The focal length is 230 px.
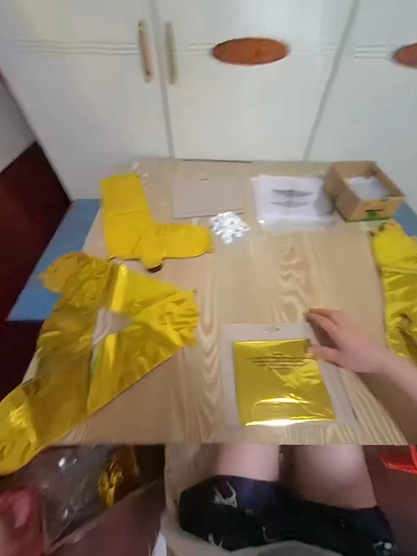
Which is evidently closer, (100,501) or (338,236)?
(338,236)

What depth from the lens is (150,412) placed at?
1.151ft

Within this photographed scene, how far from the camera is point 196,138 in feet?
2.620

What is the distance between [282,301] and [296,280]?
0.216 feet

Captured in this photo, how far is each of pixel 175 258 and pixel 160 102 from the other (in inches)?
20.33

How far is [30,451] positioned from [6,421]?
0.062 meters

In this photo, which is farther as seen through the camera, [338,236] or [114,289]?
[338,236]

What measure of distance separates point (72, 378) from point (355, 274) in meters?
0.574

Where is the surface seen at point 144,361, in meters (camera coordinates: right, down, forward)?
(-0.110, 0.144, 0.399)

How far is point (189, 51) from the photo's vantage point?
615mm

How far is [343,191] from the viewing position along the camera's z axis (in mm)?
638

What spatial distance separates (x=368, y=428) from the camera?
0.345 metres

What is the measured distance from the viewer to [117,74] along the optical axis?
0.674 meters

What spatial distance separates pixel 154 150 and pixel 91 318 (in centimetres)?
63.8

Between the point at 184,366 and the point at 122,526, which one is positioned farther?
the point at 122,526

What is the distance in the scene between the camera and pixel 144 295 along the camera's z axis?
1.566 ft

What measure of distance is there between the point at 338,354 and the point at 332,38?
0.775 m

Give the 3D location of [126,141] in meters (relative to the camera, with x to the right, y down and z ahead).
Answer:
(-0.279, -0.466, 0.796)

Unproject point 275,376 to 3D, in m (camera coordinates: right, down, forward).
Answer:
(0.109, 0.161, 0.381)

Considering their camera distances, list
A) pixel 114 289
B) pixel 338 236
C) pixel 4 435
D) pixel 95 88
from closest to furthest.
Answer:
pixel 4 435, pixel 114 289, pixel 338 236, pixel 95 88

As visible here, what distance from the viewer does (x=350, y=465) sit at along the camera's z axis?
0.417 metres

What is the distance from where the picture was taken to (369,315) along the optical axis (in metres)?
0.463

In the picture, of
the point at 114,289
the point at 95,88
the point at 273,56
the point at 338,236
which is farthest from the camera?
the point at 95,88
